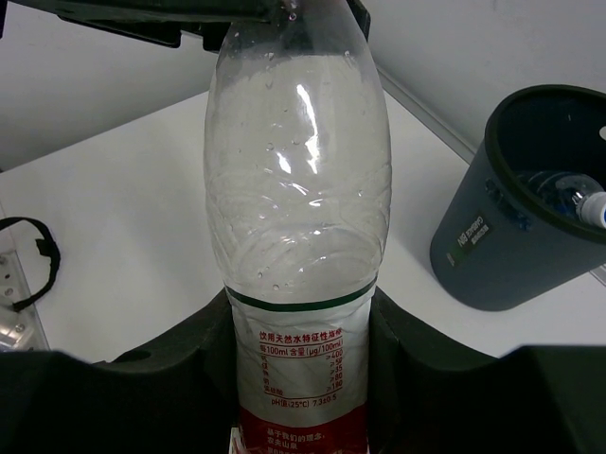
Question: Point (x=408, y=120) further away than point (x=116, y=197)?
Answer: Yes

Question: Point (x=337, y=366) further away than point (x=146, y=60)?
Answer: No

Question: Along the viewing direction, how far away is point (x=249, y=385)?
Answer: 10.2 centimetres

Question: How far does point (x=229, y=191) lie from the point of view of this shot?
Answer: 9.6 centimetres

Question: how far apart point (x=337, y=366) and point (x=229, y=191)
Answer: 5.4 centimetres

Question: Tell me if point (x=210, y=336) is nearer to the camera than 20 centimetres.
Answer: Yes

